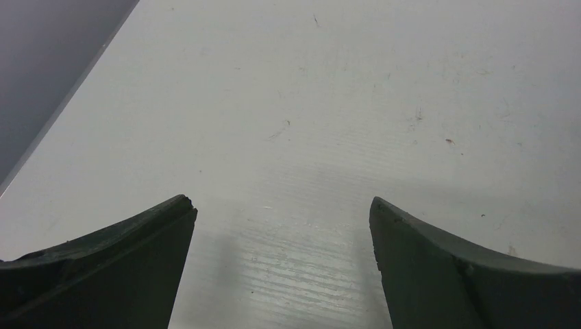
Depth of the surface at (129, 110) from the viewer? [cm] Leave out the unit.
24.7
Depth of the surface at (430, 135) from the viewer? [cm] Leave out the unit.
21.1
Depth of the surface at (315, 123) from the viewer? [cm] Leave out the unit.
22.5
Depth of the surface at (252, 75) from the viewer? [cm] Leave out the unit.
25.3
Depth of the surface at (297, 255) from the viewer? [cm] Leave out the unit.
18.1
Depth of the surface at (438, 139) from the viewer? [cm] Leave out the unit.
20.9
